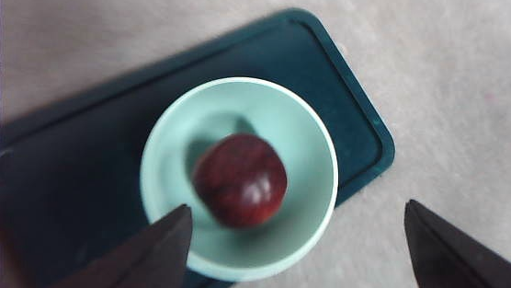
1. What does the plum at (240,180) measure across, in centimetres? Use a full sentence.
The real width of the plum at (240,180) is roughly 5.4cm.
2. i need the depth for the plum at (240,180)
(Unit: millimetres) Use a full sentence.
The z-distance from the camera to the plum at (240,180) is 259mm.
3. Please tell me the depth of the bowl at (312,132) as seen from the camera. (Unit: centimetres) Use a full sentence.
The camera is separated from the bowl at (312,132) by 29.3cm.
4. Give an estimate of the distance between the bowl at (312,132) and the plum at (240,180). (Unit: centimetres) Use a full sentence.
A straight line from the bowl at (312,132) to the plum at (240,180) would be 6.4cm long.
